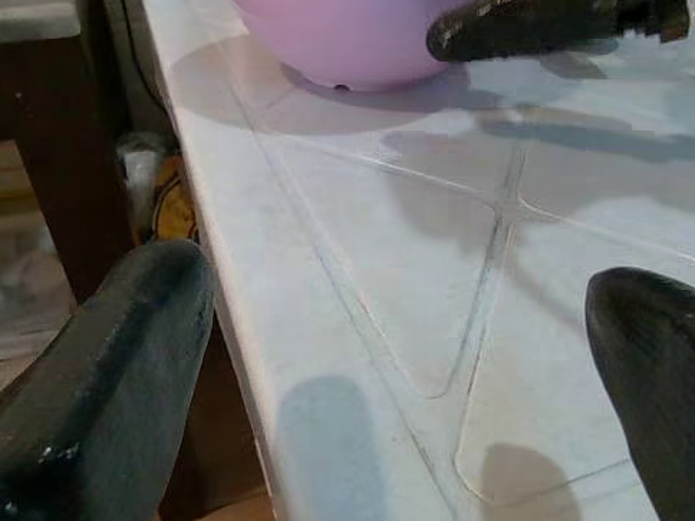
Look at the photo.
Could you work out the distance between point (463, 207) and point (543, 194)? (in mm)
33 millimeters.
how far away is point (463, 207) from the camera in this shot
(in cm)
20.3 centimeters.
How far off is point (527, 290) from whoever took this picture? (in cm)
16.9 centimeters.
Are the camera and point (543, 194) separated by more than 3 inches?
Yes.
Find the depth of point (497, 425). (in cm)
13.3 centimeters.
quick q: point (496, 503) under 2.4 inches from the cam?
No.
